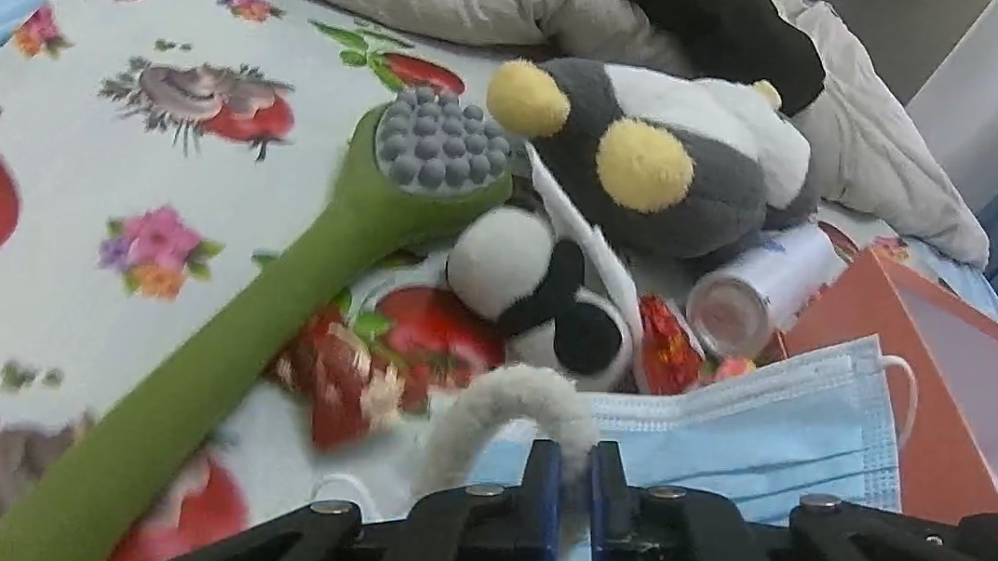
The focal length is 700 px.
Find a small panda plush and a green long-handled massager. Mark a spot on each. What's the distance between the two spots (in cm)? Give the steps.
Small panda plush: at (512, 268), depth ≈ 33.9 cm
Green long-handled massager: at (424, 163), depth ≈ 36.0 cm
Gap in the image plane ≈ 7.5 cm
Depth gap = 36.0 - 33.9 = 2.1 cm
Distance = √(gap in the image plane² + depth gap²) = √(7.5² + 2.1²) = 7.8 cm
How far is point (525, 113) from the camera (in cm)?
43.0
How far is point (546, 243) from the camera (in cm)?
34.6
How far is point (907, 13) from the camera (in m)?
1.95
